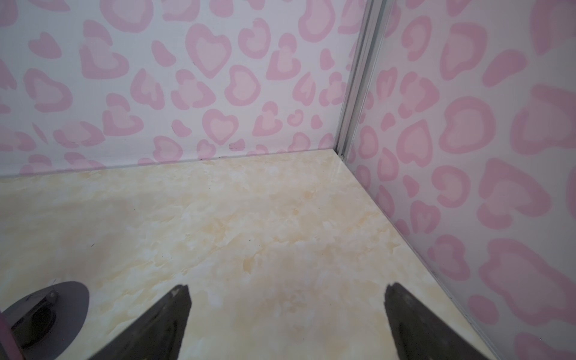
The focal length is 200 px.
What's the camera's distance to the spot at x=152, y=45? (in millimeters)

327 millimeters

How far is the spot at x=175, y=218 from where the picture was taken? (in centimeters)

31.4 centimeters

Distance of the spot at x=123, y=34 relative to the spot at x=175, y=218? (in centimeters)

27.9 centimeters

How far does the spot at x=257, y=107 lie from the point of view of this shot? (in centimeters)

42.8 centimeters

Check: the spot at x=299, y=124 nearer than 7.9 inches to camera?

no

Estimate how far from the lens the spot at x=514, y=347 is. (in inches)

9.6 inches

